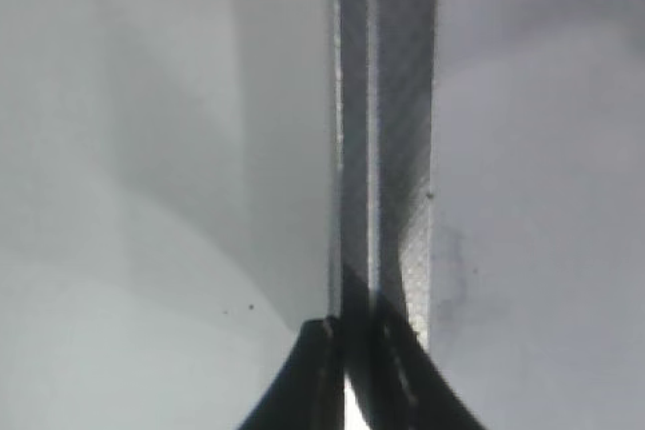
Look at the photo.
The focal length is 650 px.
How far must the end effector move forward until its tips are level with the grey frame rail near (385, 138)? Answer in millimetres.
10 millimetres
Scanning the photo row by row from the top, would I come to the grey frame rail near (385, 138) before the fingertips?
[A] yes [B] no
A
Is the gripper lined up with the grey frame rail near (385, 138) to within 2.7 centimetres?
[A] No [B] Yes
A
